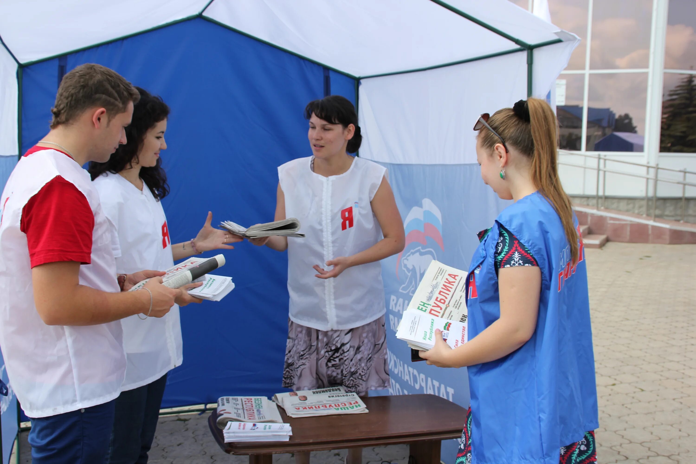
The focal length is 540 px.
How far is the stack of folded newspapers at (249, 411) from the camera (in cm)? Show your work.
Endpoints: (216, 413), (277, 407)
True span ≈ 28.4 cm
Span in the image = √((277 − 216)² + (413 − 407)²) = 61 px
Depth = focal length × true span / span in the image = 540 × 28.4 / 61 = 251.4 cm
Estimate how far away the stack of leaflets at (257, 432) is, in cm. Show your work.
Endpoints: (223, 432), (291, 429)
True span ≈ 29.0 cm
Span in the image = √((291 − 223)² + (432 − 429)²) = 68 px
Depth = focal length × true span / span in the image = 540 × 29.0 / 68 = 230.3 cm
